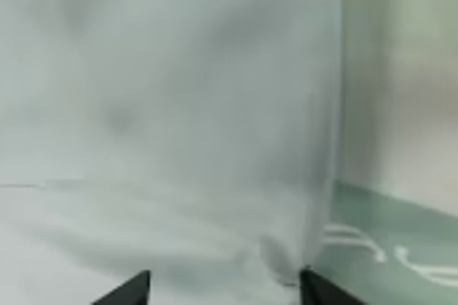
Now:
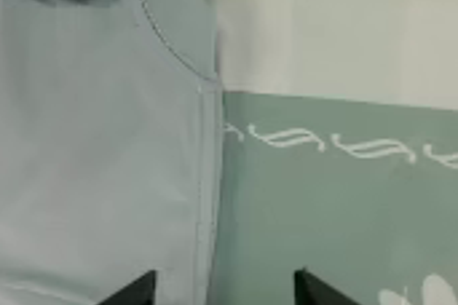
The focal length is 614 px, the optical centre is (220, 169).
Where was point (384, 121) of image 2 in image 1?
out of view
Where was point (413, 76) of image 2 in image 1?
out of view
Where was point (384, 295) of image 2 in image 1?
out of view
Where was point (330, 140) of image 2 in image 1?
out of view
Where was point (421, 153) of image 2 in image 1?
out of view
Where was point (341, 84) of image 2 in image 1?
out of view
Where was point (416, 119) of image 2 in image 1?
out of view
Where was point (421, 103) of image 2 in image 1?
out of view
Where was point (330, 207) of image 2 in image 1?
out of view
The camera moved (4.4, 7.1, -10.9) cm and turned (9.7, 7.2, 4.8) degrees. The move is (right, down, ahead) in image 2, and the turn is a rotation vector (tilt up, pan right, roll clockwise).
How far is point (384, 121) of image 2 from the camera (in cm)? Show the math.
Same point in image 1: out of view, so can't triangulate
Estimated depth ≈ 24.3 cm
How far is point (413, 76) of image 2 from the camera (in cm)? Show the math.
Same point in image 1: out of view, so can't triangulate
Estimated depth ≈ 23.0 cm
